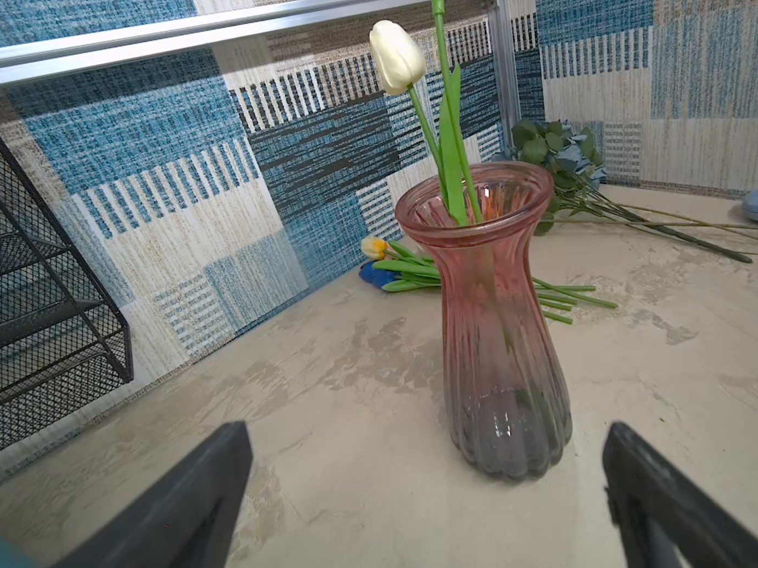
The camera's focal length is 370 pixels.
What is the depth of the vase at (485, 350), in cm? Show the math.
Real size ≈ 21.9 cm
Endpoints: (471, 166), (496, 475)
Size in pixels = √((496 − 471)² + (475 − 166)²) = 310 px
Distance from the camera = focal length × real size ÷ size in pixels = 370 × 21.9 ÷ 310 = 26.1 cm
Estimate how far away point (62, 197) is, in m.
0.438
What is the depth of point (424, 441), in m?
0.336
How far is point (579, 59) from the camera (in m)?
0.708
